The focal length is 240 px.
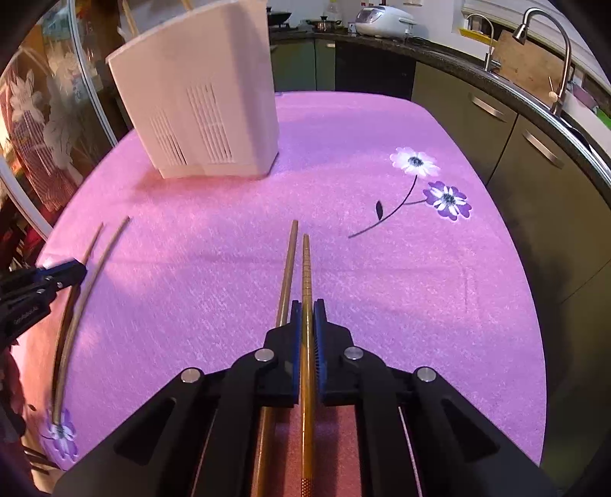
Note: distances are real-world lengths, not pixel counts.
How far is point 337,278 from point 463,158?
229mm

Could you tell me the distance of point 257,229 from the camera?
170 mm

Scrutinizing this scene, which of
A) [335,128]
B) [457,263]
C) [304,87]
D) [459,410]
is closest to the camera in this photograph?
[459,410]

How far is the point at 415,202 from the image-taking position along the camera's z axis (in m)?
0.178

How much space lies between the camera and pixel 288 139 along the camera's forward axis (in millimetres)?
242

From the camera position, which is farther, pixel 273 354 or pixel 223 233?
pixel 223 233

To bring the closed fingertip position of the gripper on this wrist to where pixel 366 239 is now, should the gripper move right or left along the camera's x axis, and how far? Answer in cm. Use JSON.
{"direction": "right", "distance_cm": 4.3}

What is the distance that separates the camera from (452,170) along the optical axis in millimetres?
203

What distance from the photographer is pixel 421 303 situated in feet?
0.426

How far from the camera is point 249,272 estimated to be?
150 mm

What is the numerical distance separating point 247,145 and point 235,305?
0.125 m

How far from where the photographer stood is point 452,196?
181mm

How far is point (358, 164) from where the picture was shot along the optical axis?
0.683 feet

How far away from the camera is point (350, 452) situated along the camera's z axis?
0.283 ft

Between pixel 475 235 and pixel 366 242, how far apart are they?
0.098 m

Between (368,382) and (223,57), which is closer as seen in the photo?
(368,382)

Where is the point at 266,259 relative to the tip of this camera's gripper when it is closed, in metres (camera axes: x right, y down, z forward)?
(-0.026, -0.032, 0.026)

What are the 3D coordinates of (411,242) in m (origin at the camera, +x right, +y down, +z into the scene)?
(0.077, -0.007, 0.156)

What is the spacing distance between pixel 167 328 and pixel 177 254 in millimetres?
59

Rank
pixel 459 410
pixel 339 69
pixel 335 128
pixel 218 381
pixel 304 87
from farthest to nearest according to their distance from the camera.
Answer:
pixel 304 87 > pixel 339 69 > pixel 335 128 > pixel 218 381 > pixel 459 410

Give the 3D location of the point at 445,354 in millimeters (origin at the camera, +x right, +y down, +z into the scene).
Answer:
(83, 60, 110)

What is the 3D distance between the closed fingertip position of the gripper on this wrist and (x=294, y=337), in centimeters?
4.4

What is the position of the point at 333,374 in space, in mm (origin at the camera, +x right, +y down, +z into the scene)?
(9, 39, 68)

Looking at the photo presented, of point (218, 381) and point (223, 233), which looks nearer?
point (218, 381)

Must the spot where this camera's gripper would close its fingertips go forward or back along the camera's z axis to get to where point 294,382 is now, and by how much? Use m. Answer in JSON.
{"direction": "back", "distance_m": 0.065}

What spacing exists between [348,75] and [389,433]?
4.296 feet

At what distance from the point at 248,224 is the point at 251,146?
2.58 inches
